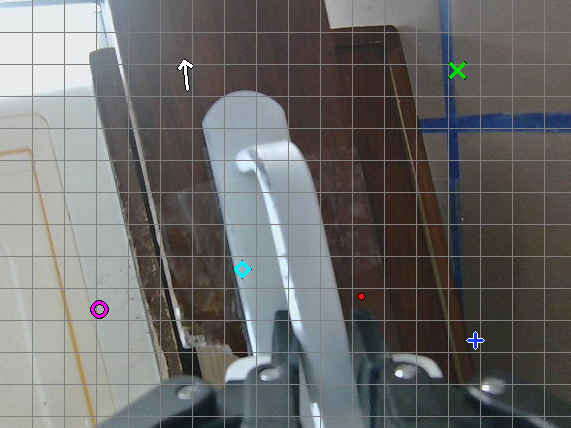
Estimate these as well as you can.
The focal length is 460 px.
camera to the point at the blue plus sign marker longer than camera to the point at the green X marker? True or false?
true

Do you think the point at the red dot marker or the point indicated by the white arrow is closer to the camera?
the point indicated by the white arrow

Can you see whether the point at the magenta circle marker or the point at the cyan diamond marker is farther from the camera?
the point at the magenta circle marker

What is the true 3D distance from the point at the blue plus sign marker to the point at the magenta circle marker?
about 9.8 inches

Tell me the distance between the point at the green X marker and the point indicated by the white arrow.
about 7.2 inches

